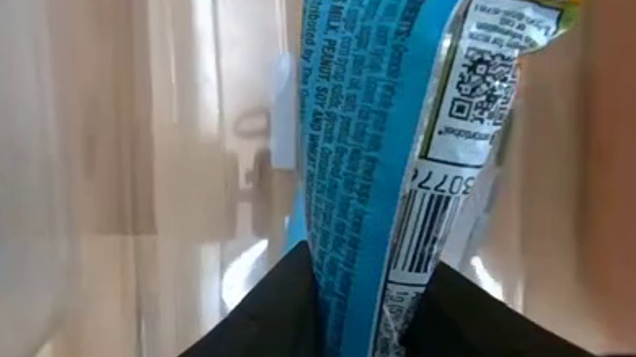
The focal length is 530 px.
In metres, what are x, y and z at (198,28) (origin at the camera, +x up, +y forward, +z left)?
(0.057, 0.200, 0.046)

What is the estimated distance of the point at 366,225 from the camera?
79mm

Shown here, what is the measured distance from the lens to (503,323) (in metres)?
0.069

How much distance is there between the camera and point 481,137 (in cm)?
7.4

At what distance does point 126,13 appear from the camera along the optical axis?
197 millimetres

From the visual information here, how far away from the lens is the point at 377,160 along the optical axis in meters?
0.077

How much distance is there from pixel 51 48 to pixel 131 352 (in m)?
0.123

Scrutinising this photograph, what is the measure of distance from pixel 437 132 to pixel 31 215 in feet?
0.596

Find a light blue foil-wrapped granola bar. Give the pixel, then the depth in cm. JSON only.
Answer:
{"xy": [400, 154], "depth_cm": 7.5}

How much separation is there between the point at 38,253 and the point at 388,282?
6.77 inches

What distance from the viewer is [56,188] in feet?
0.659

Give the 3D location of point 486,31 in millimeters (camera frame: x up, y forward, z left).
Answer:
(19, 69, -22)

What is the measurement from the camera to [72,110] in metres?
0.199

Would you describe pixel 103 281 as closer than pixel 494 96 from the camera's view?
No

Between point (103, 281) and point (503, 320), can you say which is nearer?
point (503, 320)

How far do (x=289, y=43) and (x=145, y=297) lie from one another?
0.114 m

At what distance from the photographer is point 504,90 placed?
7.2cm
